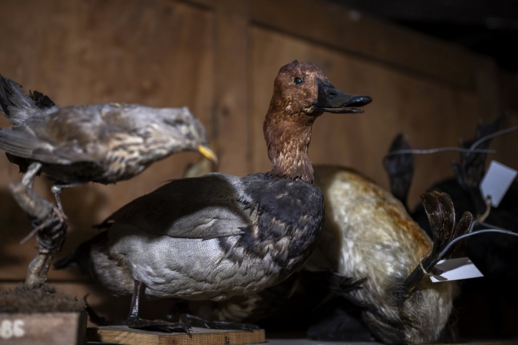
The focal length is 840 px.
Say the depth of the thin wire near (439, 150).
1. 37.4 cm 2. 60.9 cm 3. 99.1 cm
3.
